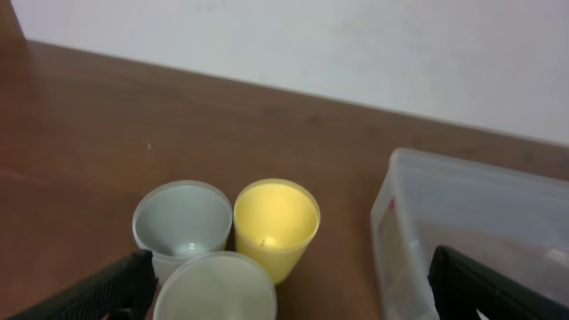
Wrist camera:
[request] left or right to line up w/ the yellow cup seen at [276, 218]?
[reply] My answer: left.
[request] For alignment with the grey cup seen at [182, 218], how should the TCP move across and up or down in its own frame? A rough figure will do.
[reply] To center the grey cup seen at [182, 218] on the tool axis, the gripper moves 4 in left and 4 in down.
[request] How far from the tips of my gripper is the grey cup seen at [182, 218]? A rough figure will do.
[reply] I'd put it at 9 in.
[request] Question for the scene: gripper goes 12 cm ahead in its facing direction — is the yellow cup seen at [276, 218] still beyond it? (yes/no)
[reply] Yes.
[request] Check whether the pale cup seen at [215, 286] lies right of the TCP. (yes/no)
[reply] No.
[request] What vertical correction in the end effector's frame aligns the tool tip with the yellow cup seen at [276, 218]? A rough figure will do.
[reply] You'd move 5 in down.
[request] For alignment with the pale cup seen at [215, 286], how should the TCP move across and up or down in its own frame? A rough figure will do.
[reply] It's 2 in left and 5 in down in the gripper's frame.
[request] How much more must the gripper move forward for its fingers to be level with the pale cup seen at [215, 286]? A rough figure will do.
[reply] The pale cup seen at [215, 286]: 3 in.
